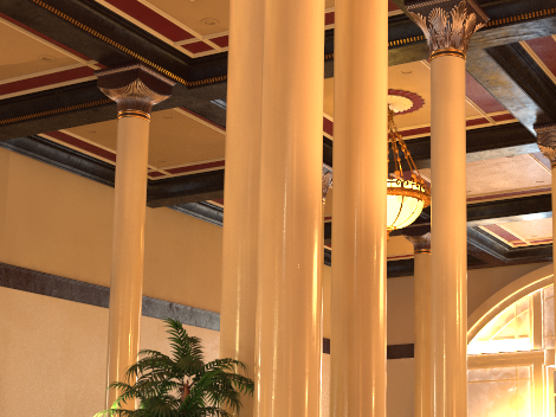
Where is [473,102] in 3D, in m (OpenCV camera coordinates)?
(2.64, -1.43, 13.91)

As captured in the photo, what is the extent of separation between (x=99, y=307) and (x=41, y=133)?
3476mm

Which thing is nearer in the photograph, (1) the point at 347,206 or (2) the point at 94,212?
(1) the point at 347,206

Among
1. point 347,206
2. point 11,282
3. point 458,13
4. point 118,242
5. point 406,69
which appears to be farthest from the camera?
point 11,282

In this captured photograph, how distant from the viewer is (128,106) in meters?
12.4

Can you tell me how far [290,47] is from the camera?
19.5ft

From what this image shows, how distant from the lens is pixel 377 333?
20.5 feet

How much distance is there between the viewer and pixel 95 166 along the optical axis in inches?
666

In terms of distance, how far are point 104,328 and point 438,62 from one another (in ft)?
28.7

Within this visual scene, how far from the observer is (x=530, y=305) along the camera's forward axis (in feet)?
73.4

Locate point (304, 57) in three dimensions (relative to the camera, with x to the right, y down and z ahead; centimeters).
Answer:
(16, -84, 594)

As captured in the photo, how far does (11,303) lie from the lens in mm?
15553

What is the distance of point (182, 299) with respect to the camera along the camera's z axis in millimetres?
18920

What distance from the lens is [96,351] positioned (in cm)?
1688

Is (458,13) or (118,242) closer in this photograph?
(458,13)

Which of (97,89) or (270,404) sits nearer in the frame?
(270,404)

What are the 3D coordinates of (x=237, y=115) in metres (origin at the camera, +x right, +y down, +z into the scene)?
(-0.26, -0.61, 7.08)

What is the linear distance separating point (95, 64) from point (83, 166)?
3755 mm

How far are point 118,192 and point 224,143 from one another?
4003mm

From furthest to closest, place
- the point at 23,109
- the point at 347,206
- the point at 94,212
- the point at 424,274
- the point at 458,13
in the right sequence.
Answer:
1. the point at 424,274
2. the point at 94,212
3. the point at 23,109
4. the point at 458,13
5. the point at 347,206

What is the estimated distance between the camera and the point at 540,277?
2223cm

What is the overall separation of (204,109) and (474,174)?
547 centimetres

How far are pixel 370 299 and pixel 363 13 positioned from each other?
185 centimetres
